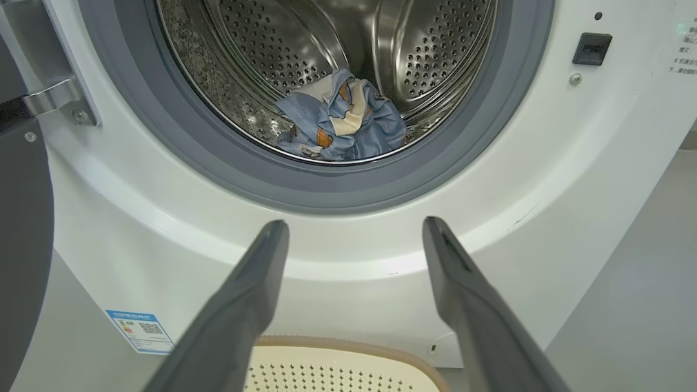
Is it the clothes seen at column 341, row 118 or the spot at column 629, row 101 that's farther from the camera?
clothes seen at column 341, row 118
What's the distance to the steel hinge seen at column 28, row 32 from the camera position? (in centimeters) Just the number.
22.8
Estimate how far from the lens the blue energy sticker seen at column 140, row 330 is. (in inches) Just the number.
18.3
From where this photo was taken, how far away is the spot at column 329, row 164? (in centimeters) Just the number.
38.2
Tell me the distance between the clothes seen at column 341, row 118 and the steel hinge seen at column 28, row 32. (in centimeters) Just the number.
27.6
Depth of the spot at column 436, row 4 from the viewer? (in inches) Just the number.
20.6
